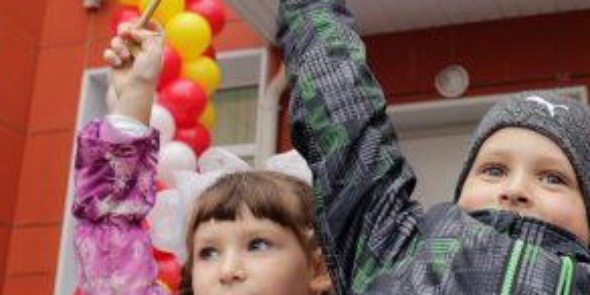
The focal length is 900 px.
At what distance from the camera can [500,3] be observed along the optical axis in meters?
4.40

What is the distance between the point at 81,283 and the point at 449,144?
11.9 ft

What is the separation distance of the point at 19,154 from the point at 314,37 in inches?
176

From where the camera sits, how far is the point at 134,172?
45.8 inches

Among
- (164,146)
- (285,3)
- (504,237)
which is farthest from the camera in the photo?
(164,146)

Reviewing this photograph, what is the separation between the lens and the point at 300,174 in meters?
1.33

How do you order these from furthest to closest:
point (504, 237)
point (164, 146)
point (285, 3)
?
point (164, 146), point (285, 3), point (504, 237)

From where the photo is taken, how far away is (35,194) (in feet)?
16.8

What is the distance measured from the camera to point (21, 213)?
16.8ft

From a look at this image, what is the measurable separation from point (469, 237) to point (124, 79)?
0.49 m

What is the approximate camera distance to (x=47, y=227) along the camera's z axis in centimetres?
503

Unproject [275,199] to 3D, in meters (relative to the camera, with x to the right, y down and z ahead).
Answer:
(-0.02, 0.07, 1.19)

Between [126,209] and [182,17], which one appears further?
[182,17]

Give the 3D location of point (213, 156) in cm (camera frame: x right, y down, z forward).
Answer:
(-13, 1, 145)

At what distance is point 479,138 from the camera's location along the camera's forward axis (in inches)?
41.4

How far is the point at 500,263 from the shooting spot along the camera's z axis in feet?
2.84

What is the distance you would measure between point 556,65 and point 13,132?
2964mm

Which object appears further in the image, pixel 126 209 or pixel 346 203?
pixel 126 209

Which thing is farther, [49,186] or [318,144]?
[49,186]

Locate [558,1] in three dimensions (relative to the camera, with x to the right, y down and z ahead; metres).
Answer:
(1.29, -0.72, 4.34)

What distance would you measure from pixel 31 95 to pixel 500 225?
186 inches

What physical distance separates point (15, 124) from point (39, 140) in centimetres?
15

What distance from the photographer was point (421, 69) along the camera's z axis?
15.1 feet
